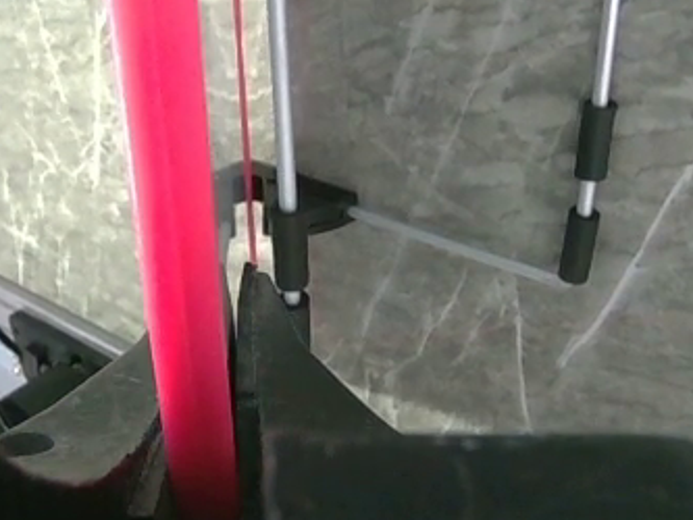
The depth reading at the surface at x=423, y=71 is 30.9 cm.
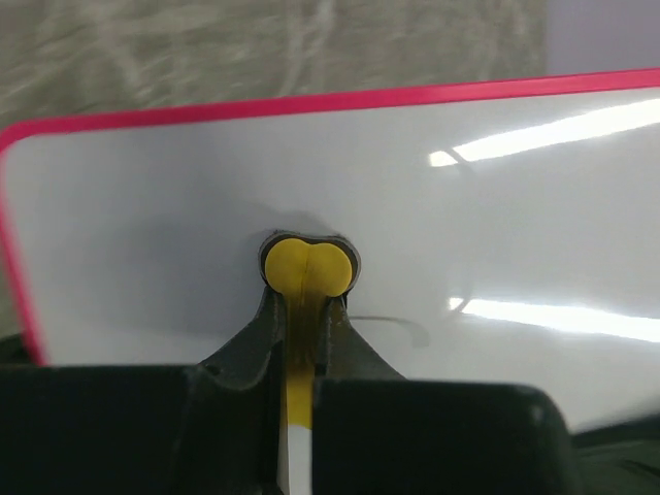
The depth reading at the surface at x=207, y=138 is 14.3 cm.
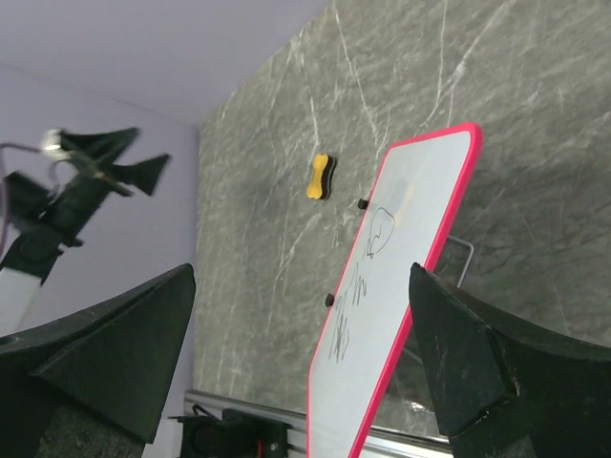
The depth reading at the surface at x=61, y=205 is 56.8 cm.
